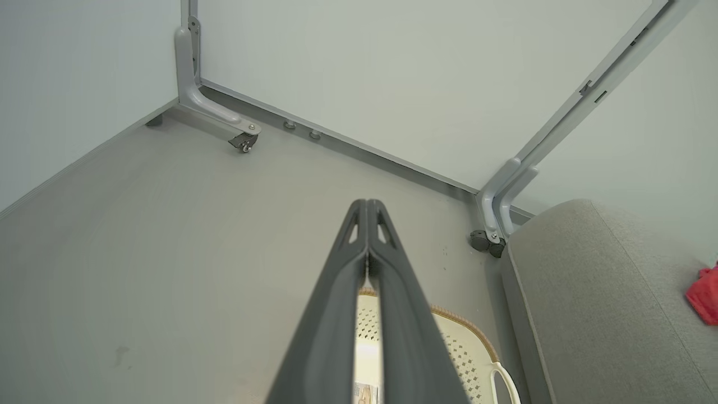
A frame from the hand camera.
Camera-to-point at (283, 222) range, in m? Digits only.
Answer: 0.655
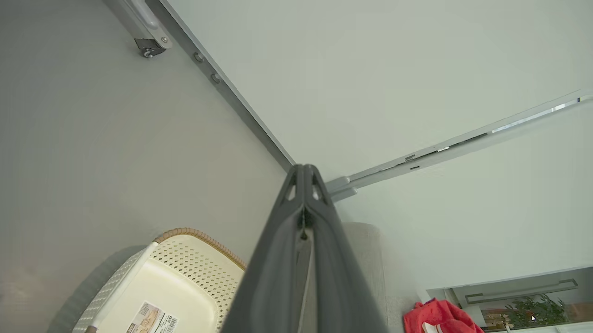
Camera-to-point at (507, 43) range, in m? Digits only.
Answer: 0.569
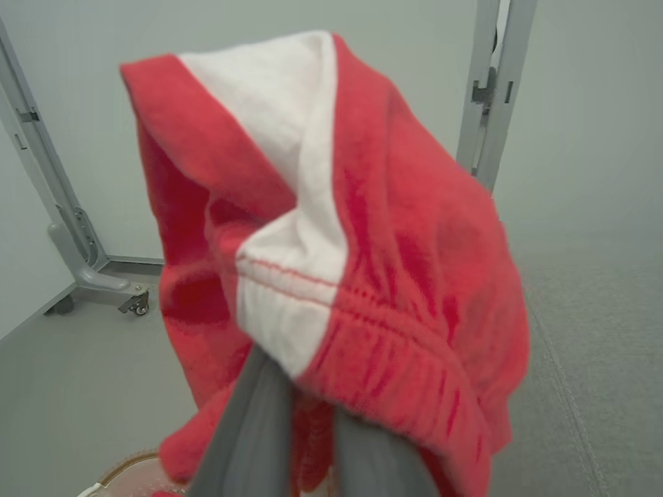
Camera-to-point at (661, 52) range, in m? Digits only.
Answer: 0.541
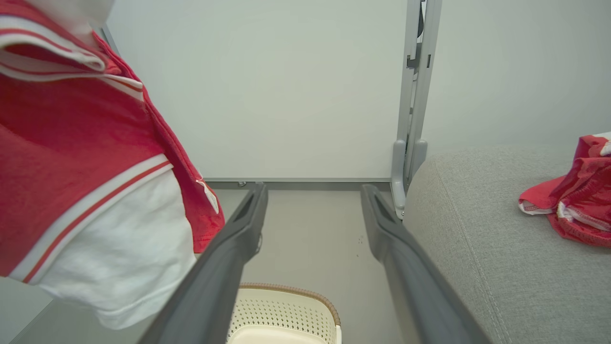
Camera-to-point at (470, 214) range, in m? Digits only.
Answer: 0.361
